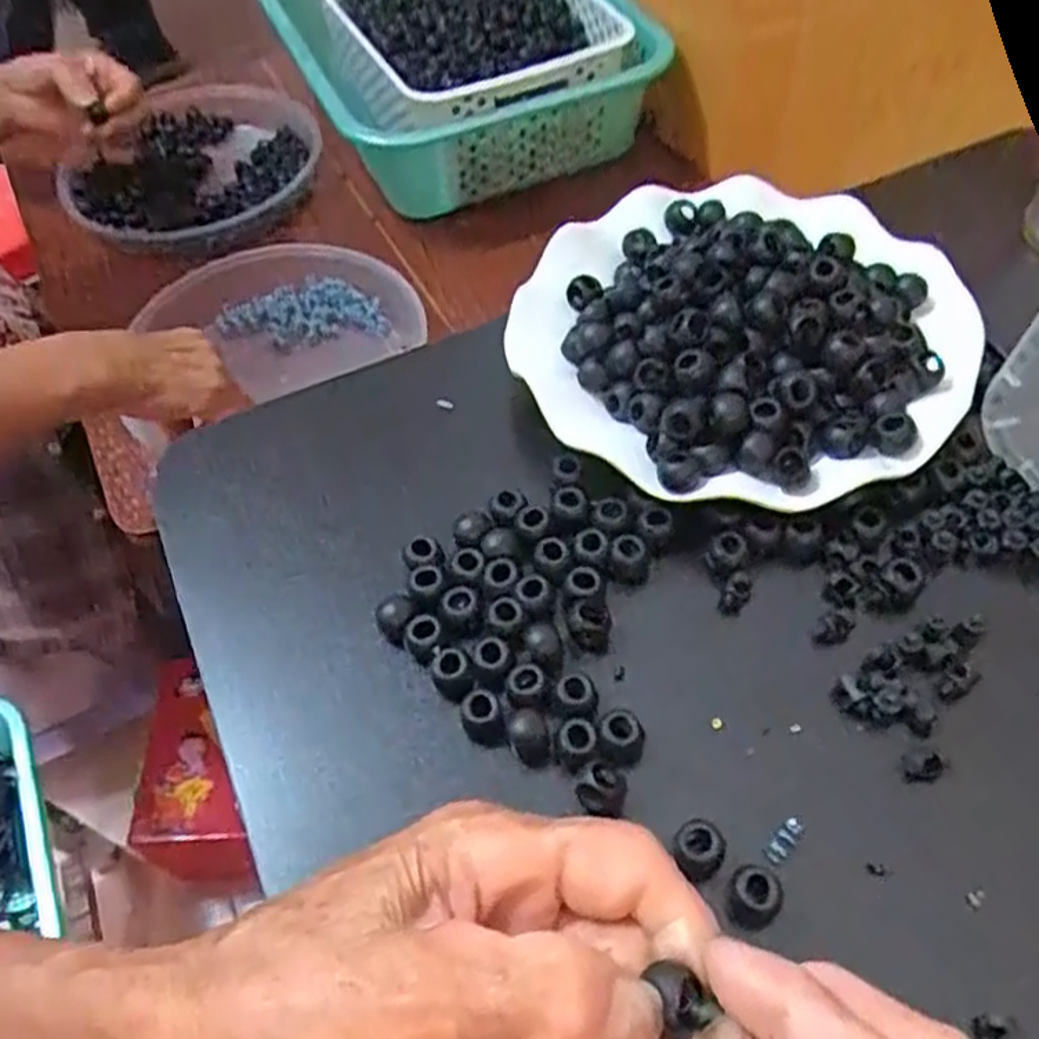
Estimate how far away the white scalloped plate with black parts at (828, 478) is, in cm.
36.1
